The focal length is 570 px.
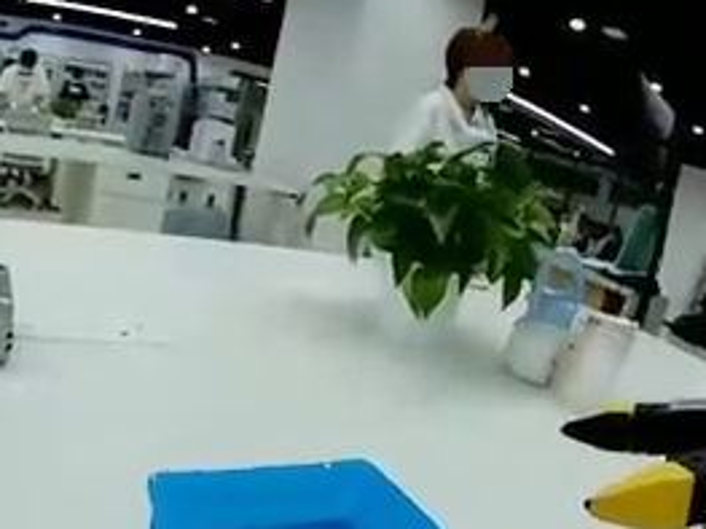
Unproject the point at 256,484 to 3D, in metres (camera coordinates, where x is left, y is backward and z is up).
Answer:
(0.056, -0.337, -0.140)

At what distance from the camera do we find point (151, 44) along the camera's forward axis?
4897 millimetres

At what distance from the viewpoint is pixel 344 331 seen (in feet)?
2.784

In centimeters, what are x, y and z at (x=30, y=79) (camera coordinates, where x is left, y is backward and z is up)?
(282.3, -432.4, 173.7)

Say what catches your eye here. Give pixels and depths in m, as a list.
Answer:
- potted plant [452,216]: 0.751 m

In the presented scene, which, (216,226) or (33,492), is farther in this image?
(216,226)

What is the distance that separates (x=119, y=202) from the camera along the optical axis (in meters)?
2.688

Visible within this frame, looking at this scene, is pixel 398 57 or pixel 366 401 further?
pixel 398 57

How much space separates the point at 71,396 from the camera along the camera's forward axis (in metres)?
0.444

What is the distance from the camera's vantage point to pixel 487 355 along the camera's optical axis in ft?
3.042

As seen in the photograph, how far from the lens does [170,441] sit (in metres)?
0.431

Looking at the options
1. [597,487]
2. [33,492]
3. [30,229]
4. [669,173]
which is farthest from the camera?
[669,173]

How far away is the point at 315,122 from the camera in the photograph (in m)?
3.261

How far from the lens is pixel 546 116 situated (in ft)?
16.589

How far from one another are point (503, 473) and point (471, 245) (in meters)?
0.346

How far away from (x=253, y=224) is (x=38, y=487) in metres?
3.506

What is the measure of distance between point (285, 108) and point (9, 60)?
3.049m

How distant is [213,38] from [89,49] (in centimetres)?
120.5
